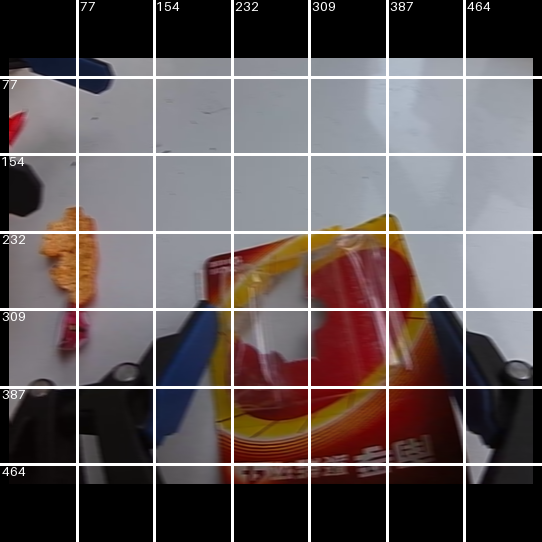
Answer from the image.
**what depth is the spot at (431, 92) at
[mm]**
167 mm.

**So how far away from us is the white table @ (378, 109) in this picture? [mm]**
166 mm or so.

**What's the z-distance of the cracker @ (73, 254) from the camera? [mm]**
Looks like 155 mm.

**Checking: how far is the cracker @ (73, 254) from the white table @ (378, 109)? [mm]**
Looks like 189 mm.

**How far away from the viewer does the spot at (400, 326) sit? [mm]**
Its depth is about 108 mm.

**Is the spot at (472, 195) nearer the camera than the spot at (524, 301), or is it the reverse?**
The spot at (524, 301) is the nearer one.

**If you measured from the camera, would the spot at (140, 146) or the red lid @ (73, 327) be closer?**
Looks like the red lid @ (73, 327).

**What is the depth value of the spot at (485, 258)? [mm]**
Around 120 mm.

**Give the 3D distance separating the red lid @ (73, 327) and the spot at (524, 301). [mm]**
Close to 192 mm.

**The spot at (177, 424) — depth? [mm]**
Around 83 mm.

